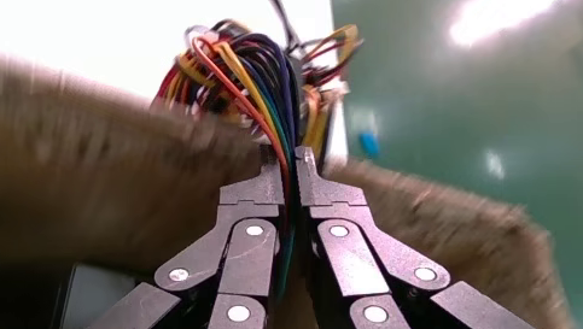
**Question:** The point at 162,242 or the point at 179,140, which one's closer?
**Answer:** The point at 179,140 is closest.

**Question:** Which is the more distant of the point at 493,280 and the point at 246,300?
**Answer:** The point at 493,280 is more distant.

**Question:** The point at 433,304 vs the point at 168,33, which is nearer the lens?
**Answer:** Looks like the point at 433,304.

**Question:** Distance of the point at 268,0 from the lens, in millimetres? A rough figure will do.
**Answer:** 650 mm from the camera.

